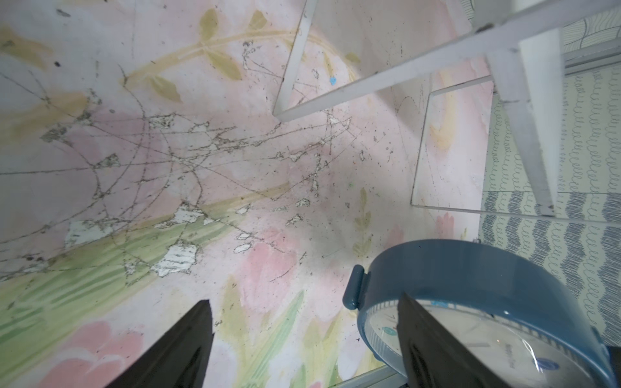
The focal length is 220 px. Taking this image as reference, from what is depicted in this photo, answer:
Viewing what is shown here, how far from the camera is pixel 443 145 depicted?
45.3 centimetres

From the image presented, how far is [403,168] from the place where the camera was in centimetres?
35.1

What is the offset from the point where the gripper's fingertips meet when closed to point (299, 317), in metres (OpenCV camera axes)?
(-0.008, 0.075, 0.131)

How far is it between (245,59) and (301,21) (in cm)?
7.8

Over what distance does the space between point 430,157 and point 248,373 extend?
41.7 cm

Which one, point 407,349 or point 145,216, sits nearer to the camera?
point 407,349

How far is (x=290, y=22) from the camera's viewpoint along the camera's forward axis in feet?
0.691

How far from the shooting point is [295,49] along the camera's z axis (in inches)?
8.39

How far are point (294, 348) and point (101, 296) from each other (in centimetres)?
17.2

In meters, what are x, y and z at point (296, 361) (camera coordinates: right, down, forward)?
(-0.010, 0.167, 0.225)

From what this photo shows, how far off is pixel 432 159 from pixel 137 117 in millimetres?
450

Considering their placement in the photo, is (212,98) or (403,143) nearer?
(212,98)

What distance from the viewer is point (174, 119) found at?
153 millimetres

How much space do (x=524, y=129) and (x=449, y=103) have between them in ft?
1.331

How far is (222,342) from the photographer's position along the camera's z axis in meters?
0.177

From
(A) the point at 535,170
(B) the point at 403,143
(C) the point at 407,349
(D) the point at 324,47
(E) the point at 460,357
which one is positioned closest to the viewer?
(E) the point at 460,357

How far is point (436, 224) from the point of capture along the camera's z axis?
443 mm

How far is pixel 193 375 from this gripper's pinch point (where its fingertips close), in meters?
0.047

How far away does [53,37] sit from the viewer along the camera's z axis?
0.117 meters

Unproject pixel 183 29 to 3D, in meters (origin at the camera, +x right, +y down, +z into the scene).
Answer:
(-0.087, -0.106, 0.155)

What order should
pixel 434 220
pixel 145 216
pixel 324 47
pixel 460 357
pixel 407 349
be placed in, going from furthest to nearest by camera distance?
1. pixel 434 220
2. pixel 324 47
3. pixel 145 216
4. pixel 407 349
5. pixel 460 357

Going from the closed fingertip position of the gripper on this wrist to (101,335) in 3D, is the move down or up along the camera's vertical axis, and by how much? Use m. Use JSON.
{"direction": "down", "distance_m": 0.033}

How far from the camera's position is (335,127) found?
25.3 cm

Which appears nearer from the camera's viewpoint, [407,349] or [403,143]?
[407,349]

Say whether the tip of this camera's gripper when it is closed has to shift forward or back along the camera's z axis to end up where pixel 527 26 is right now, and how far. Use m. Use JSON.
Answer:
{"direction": "back", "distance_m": 0.021}

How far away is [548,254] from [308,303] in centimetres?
71.9

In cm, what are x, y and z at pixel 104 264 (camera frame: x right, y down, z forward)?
(-12.2, 4.3, 13.2)
